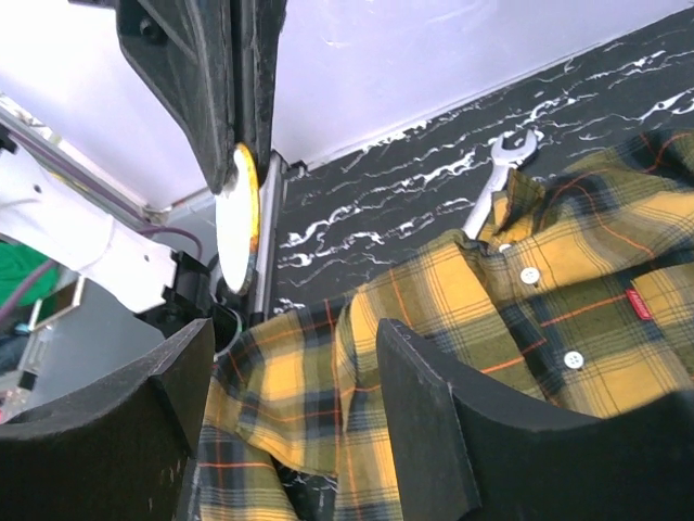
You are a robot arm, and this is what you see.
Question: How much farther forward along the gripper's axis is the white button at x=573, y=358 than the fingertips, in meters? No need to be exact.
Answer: Still 0.08 meters.

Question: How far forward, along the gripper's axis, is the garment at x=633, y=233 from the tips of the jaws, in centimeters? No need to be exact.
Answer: About 15 centimeters.

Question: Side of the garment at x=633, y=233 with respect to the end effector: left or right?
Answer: Going by the photo, right.

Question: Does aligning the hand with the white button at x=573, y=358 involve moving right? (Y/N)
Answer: Y

